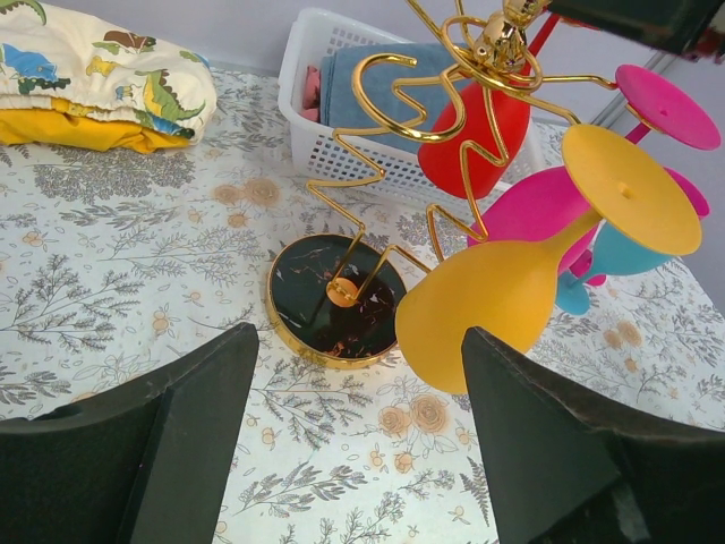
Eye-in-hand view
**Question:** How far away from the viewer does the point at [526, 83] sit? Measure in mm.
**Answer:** 253

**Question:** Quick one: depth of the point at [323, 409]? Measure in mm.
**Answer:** 406

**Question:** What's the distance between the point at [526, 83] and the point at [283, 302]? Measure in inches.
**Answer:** 11.1

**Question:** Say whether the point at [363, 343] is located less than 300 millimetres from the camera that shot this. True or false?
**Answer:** false

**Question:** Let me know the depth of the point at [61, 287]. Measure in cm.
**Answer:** 38.4

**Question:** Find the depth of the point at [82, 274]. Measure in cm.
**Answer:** 39.7

